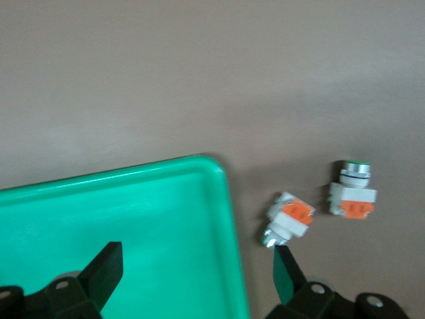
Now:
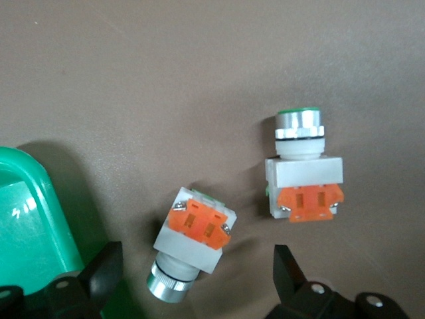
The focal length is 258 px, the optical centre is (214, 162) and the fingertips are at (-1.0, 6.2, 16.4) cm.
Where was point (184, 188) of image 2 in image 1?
[289, 192]
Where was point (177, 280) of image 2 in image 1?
[283, 239]
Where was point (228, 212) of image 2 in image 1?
[312, 207]
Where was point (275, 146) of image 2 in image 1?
[340, 177]
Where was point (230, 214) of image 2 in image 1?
[313, 209]
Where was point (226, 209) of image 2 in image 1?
[310, 206]
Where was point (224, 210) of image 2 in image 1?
[310, 206]
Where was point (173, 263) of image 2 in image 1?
[282, 229]
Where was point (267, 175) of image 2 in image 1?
[331, 191]
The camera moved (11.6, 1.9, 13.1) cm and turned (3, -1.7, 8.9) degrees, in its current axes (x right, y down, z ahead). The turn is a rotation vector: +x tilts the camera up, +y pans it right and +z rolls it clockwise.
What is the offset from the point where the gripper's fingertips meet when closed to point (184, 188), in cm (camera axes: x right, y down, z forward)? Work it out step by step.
Same point in image 1: (289, 192)
Lens distortion: small
With the camera's turn undone = (289, 192) rotated by (-3, 1.7, -8.9) degrees = (303, 193)
Shift in x = 303 - 184 = 119 px
Pixels from centre = 303 - 214 = 89 px
Depth = (focal length × move right - pixels from centre × move ahead) / shift = (258 × 11.6 - 89 × 13.1) / 119 = (2992.8 - 1165.9) / 119 = 1826.9 / 119 = 15.4 cm
Right of the camera = (x - centre x) × depth / focal length = (184 - 214) × 15.4 / 258 = -1.8 cm
Down from the camera = (y - centre y) × depth / focal length = (188 - 162) × 15.4 / 258 = 1.6 cm
Offset = (right, down, depth) - fingertips = (-1.8, 1.6, 15.4) - (-1.0, 6.2, 16.4) = (-0.8, -4.6, -1.0) cm
If I closed now, would that point be between the fingertips? no
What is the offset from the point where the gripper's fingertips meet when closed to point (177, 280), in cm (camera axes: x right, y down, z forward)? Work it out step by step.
Same point in image 1: (283, 239)
Lens distortion: small
With the camera's turn undone = (283, 239) rotated by (-3, 1.7, -8.9) degrees = (305, 242)
Shift in x = 305 - 177 = 128 px
Pixels from centre = 305 - 214 = 91 px
Depth = (focal length × move right - pixels from centre × move ahead) / shift = (258 × 11.6 - 91 × 13.1) / 128 = (2992.8 - 1192.1) / 128 = 1800.7 / 128 = 14.1 cm
Right of the camera = (x - centre x) × depth / focal length = (177 - 214) × 14.1 / 258 = -2.0 cm
Down from the camera = (y - centre y) × depth / focal length = (280 - 162) × 14.1 / 258 = 6.4 cm
Offset = (right, down, depth) - fingertips = (-2.0, 6.4, 14.1) - (-1.0, 6.2, 16.4) = (-1.0, 0.2, -2.3) cm
If I closed now, would that point be between the fingertips? yes
